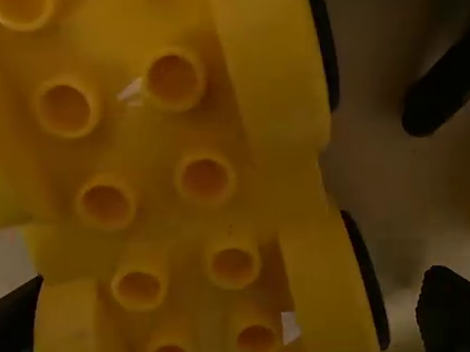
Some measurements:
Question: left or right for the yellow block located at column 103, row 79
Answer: left

